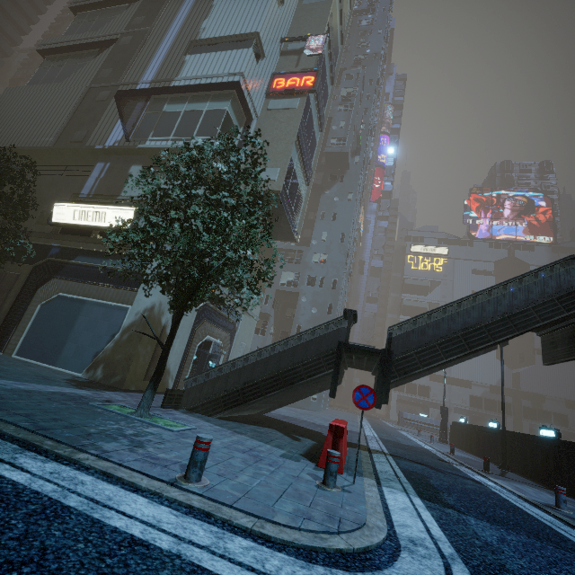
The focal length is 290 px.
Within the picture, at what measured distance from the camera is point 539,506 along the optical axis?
307 inches

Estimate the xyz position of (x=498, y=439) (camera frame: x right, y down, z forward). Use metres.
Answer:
(12.62, 9.12, 17.22)

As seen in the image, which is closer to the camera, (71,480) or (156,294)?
(71,480)

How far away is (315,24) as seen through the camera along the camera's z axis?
22188 mm

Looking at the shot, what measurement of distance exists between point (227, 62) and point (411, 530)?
22.6 metres

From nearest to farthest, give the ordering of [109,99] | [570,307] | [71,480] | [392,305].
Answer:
[71,480] < [570,307] < [109,99] < [392,305]

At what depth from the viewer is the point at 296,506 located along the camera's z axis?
3.85 metres

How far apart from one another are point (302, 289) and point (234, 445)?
27107mm

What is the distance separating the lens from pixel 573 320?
33.7ft

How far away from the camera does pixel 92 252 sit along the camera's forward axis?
1446 cm

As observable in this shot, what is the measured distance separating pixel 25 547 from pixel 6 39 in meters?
81.2

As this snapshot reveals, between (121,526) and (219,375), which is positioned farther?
(219,375)

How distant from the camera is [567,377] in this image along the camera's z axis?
60.7 m

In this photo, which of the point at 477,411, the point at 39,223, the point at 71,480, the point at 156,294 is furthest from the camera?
the point at 477,411

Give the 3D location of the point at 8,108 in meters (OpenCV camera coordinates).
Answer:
(-21.01, -13.50, 21.66)

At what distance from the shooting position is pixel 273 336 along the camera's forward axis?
118 ft

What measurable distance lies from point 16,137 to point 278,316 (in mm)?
27950

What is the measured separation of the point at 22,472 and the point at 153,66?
2417 centimetres

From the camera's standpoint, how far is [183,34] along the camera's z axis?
65.8 ft

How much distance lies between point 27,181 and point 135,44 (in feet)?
51.5

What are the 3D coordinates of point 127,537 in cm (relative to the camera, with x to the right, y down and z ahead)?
(-137, 214, 246)

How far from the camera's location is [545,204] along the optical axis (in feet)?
247

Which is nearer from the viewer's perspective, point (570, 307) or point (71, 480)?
point (71, 480)
